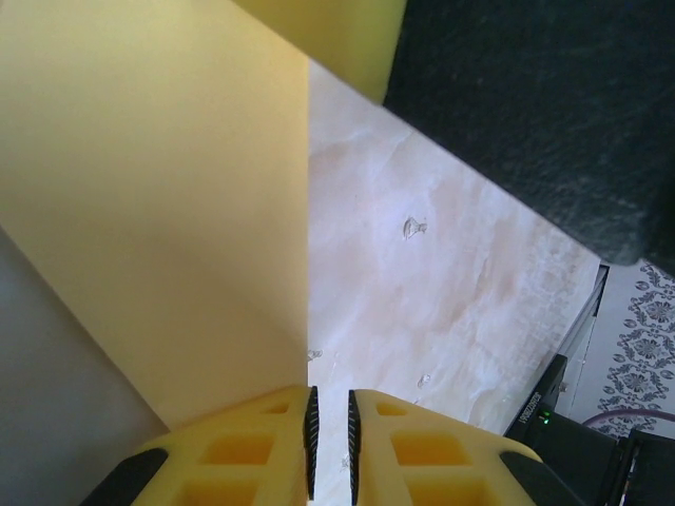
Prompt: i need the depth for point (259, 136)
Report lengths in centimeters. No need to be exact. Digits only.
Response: 8

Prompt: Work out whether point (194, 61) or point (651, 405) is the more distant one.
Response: point (651, 405)

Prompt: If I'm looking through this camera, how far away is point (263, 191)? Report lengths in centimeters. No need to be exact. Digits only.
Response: 8

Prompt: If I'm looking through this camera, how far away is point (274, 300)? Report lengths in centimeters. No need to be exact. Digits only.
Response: 9

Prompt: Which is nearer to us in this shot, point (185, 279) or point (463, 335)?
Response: point (185, 279)

